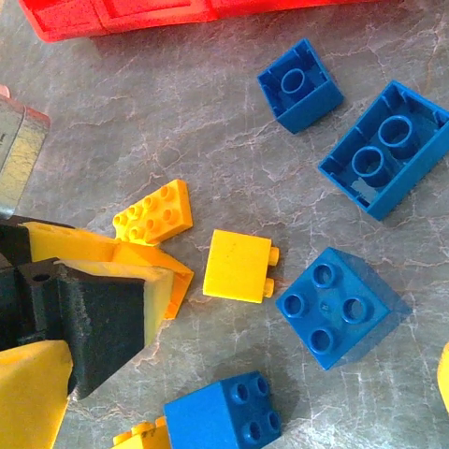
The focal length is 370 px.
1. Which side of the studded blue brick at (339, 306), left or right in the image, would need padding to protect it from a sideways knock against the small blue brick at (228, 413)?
left
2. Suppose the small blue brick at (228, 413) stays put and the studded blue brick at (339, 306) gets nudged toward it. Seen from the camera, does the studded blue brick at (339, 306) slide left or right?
left
